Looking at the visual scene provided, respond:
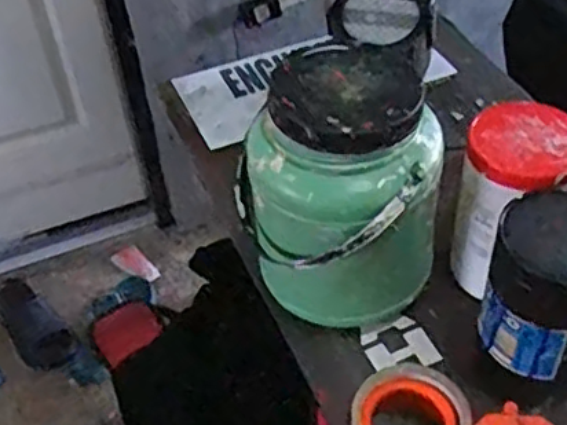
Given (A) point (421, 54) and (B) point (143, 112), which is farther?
(B) point (143, 112)

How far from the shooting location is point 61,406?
188.2 cm

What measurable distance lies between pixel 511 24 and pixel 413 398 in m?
0.746

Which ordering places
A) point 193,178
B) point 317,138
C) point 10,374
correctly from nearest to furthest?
point 317,138 → point 10,374 → point 193,178

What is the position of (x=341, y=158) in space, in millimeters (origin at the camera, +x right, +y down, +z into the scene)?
(45, -41, 603)

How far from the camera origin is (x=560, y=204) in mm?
587

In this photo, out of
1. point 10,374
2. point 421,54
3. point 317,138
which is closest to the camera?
point 317,138

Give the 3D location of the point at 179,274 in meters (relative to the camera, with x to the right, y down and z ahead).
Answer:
(-0.282, 0.169, 2.161)

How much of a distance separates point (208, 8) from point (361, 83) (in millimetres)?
1450

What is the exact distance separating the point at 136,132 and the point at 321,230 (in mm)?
1583

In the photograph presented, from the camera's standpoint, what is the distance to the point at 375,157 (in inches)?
23.75

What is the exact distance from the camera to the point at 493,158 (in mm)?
646

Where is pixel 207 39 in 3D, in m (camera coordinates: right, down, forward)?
(-0.194, -0.441, 2.013)

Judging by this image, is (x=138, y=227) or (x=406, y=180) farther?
(x=138, y=227)

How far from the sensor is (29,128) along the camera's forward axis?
2.051 m

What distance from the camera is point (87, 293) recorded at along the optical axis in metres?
2.077

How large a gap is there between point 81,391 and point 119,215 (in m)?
0.506

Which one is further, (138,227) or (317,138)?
(138,227)

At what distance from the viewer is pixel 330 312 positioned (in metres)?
0.706

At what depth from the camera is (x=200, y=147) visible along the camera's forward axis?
2192 mm

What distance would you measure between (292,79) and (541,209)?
22.0 centimetres

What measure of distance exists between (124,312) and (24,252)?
38.97 inches

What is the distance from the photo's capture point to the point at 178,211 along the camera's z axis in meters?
2.202
